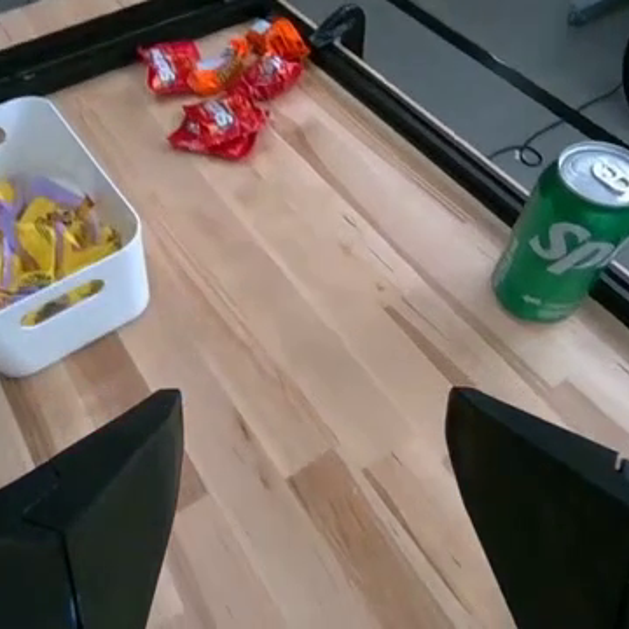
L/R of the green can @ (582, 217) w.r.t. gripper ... Right.
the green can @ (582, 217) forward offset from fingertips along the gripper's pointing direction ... 23.3 centimetres.
